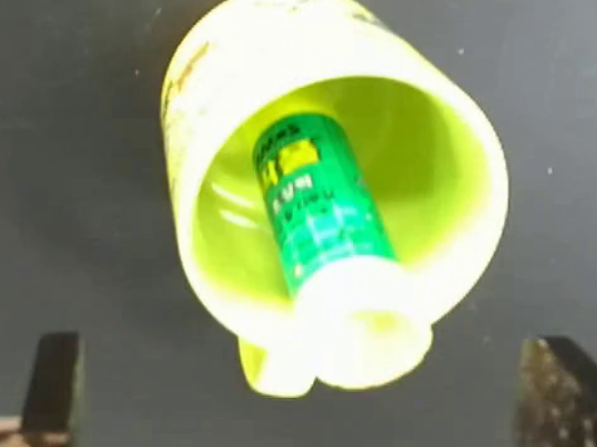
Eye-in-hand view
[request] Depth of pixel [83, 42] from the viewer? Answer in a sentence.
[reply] Seen from the camera, pixel [83, 42] lies at a depth of 30.6 centimetres.
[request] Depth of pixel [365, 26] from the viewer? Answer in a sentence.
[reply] Seen from the camera, pixel [365, 26] lies at a depth of 27.3 centimetres.
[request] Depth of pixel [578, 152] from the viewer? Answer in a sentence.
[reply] Seen from the camera, pixel [578, 152] lies at a depth of 36.1 centimetres.
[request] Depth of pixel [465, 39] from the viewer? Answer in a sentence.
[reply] Seen from the camera, pixel [465, 39] lies at a depth of 33.3 centimetres.
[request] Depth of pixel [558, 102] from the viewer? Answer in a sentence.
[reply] Seen from the camera, pixel [558, 102] lies at a depth of 35.0 centimetres.
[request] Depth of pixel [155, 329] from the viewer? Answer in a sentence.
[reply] Seen from the camera, pixel [155, 329] lies at a depth of 36.4 centimetres.
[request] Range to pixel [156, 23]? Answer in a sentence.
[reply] From the viewpoint of this photo, pixel [156, 23] is 30.8 centimetres away.
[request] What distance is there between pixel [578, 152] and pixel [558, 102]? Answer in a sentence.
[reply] Pixel [578, 152] and pixel [558, 102] are 2.3 centimetres apart.
